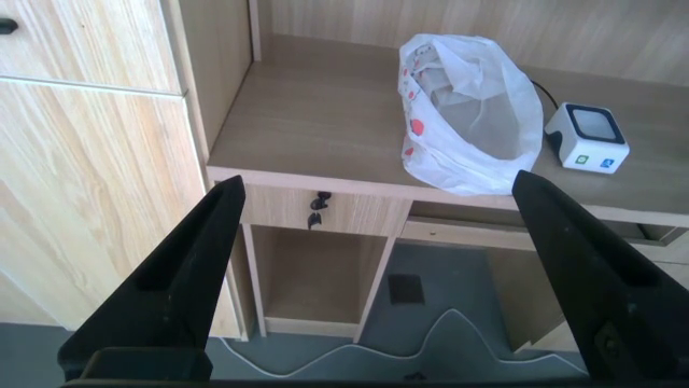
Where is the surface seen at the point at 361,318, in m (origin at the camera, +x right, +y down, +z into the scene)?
(0.046, 0.286, 0.880)

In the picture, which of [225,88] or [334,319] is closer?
[225,88]

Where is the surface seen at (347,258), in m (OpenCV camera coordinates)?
(0.013, 0.161, 1.026)

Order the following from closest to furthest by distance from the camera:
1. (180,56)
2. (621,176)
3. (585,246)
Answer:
(585,246) → (180,56) → (621,176)

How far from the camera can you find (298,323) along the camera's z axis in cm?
91.9

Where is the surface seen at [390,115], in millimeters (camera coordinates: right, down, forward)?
(82, -148, 617)

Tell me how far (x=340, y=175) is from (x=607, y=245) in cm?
42.5

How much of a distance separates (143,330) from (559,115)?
2.271 feet

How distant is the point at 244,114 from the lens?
1.869 feet

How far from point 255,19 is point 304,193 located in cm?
33.7

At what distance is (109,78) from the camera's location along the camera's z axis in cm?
39.9

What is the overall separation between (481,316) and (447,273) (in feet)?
0.522

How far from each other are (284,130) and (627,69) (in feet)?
2.633

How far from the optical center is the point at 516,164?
0.463 m

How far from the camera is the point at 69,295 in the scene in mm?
743

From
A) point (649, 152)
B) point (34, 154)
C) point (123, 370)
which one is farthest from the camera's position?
point (649, 152)

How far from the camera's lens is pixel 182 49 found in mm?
390

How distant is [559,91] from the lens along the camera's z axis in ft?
2.495

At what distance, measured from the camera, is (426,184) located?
51.1 centimetres

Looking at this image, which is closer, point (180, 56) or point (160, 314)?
point (160, 314)

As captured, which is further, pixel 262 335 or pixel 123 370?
pixel 262 335

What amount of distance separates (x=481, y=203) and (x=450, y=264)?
69.3 centimetres

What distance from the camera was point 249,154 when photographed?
0.514 metres
